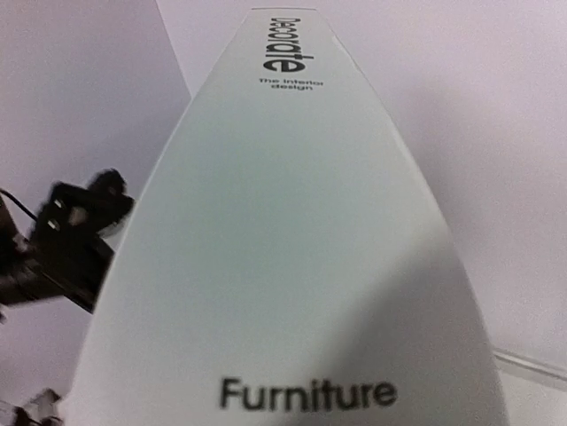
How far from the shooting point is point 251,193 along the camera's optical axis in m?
0.07

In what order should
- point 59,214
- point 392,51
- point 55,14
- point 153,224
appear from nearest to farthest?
point 153,224, point 59,214, point 392,51, point 55,14

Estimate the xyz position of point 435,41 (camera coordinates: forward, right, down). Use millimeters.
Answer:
(278, 180, -196)

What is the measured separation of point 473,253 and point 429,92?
0.23 metres

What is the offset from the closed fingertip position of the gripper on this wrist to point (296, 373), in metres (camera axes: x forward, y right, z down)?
(-0.050, 0.001, -0.026)

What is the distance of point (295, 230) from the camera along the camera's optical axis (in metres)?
0.06

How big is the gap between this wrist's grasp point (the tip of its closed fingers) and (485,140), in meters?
0.34

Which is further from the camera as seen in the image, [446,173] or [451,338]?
[446,173]

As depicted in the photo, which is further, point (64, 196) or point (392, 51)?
point (392, 51)

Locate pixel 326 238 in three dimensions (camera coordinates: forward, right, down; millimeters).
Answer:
(61, 10, 5)

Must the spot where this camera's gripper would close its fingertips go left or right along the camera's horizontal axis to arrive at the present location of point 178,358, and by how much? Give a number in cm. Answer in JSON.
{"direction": "left", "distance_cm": 1.9}

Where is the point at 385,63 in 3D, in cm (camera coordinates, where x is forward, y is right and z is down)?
(34.0, 13.8, -19.0)

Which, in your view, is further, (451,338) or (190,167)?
(190,167)

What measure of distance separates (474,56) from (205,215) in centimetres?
34.4

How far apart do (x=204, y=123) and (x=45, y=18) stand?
28.74 inches

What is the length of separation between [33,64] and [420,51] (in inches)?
28.62

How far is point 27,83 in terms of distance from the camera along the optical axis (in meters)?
0.46

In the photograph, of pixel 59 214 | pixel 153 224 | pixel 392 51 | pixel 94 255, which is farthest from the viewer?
pixel 392 51

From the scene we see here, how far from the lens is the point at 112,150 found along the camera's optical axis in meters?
0.64

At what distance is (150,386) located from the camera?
41 millimetres

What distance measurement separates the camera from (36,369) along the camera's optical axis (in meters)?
0.55

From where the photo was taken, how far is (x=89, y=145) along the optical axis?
597mm

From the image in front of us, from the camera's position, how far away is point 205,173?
7.3 cm

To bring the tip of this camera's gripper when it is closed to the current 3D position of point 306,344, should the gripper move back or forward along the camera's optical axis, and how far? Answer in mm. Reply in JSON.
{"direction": "back", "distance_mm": 46}

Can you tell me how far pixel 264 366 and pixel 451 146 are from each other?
37.6 centimetres

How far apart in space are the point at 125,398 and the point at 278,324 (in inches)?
1.14

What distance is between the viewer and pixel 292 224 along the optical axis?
0.06 metres
